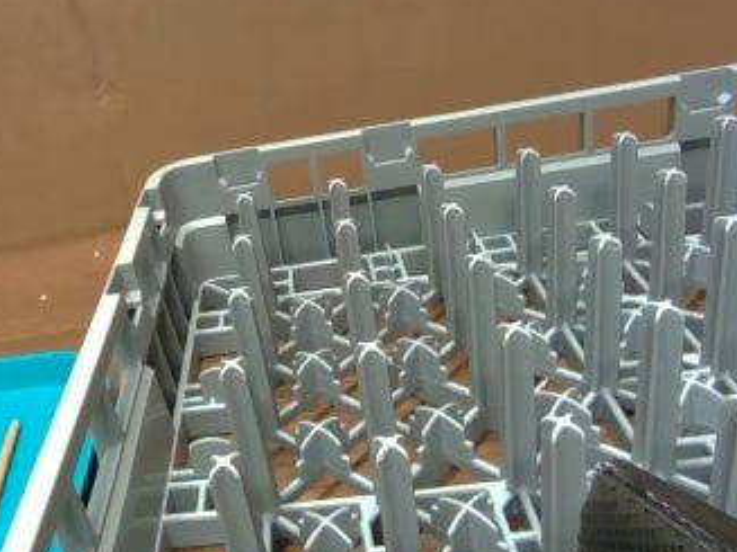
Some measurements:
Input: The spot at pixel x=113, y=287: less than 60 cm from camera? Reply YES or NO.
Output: YES
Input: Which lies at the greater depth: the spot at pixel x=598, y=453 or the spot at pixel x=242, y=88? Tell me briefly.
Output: It's the spot at pixel x=242, y=88.
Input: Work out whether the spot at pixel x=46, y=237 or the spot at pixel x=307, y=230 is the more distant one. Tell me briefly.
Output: Looks like the spot at pixel x=46, y=237.
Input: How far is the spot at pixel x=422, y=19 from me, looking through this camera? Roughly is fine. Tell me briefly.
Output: Roughly 55 cm from the viewpoint.
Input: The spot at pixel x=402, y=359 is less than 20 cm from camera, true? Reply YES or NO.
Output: NO
